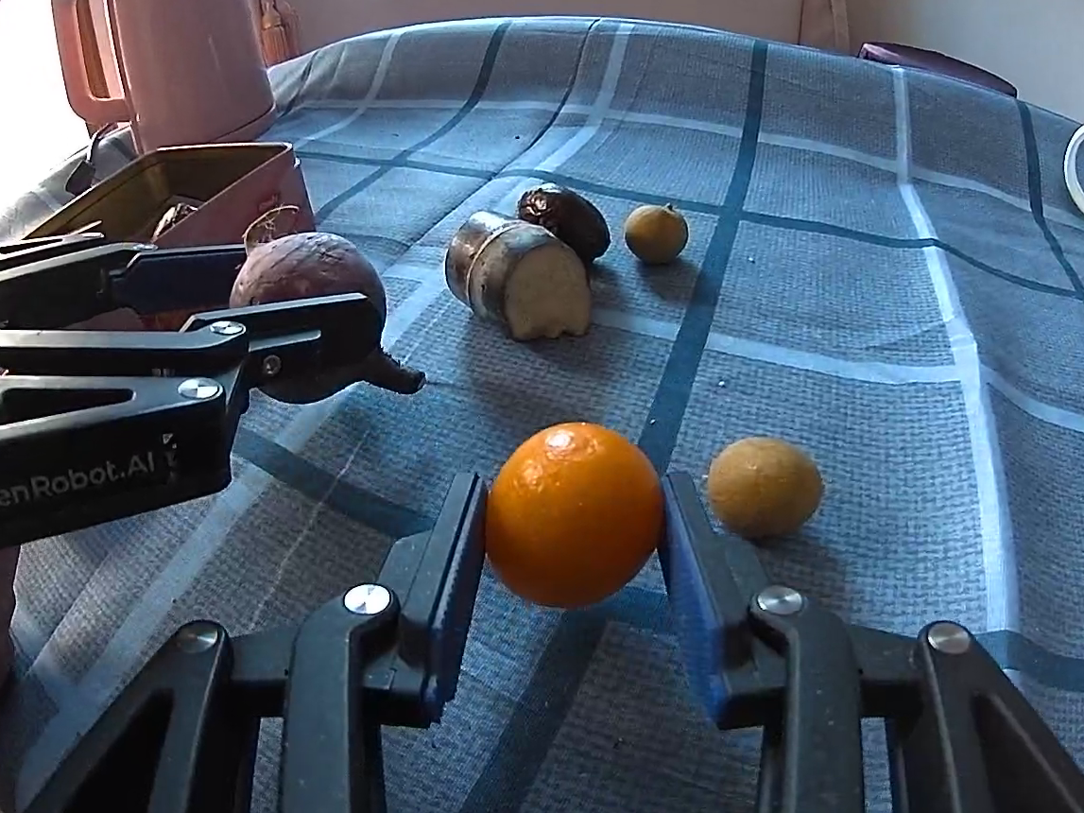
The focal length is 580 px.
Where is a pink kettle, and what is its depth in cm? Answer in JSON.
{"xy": [184, 40], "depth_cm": 35.2}
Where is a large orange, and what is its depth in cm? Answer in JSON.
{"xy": [578, 500], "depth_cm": 10.2}
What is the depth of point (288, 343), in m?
0.12
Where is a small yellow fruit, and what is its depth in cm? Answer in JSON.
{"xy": [762, 483], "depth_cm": 12.8}
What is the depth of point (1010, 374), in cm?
17.3
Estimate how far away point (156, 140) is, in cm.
38.9
